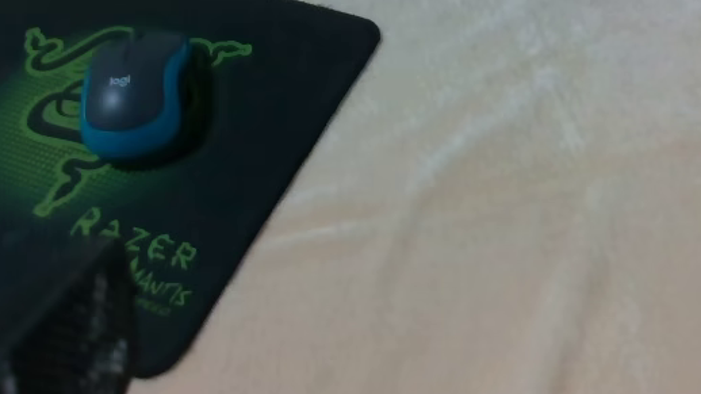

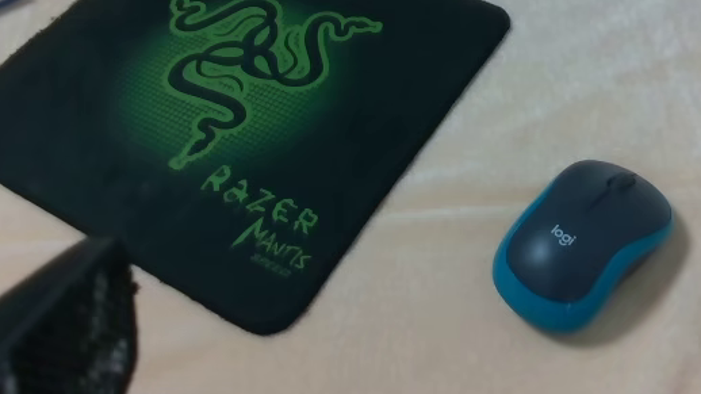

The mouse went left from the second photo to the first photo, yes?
yes
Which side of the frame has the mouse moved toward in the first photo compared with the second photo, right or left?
left
